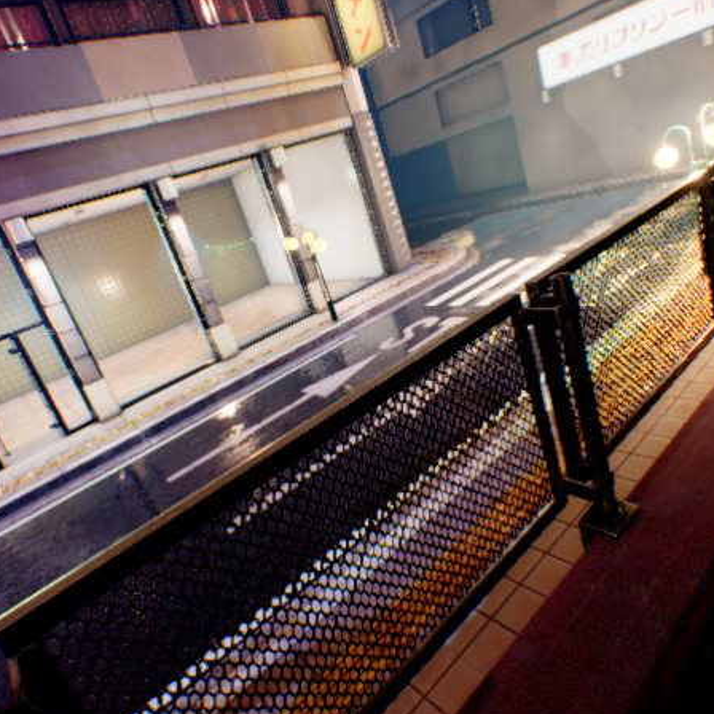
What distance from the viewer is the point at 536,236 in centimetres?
1480

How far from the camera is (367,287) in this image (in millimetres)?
14598

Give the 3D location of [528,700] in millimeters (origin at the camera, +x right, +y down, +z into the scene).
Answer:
(636, 1273, 1959)

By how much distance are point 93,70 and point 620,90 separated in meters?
16.8

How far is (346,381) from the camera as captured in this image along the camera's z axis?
29.3 ft

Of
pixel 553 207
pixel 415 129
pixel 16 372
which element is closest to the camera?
pixel 16 372

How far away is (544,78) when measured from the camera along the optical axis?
18992 mm

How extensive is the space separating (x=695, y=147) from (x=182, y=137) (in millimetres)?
16199

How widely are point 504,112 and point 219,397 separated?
17.9m

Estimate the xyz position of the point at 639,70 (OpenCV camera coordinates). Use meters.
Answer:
(9.45, -9.61, 16.88)

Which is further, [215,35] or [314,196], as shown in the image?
[314,196]

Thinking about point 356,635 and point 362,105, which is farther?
point 362,105

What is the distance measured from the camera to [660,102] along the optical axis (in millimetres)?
16866

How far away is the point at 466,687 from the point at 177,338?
49.7 feet

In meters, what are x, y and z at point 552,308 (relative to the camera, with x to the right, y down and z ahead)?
(0.85, -0.22, 2.22)

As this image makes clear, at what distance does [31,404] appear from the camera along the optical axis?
47.1 feet

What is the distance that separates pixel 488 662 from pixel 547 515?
4.18ft

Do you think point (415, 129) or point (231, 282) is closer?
point (231, 282)

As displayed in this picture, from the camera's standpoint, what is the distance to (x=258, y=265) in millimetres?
20313

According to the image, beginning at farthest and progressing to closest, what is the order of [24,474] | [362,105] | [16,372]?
[16,372]
[362,105]
[24,474]

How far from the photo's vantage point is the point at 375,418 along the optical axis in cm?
728

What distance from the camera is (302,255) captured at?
12976 mm

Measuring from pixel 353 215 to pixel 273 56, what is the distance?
480 cm
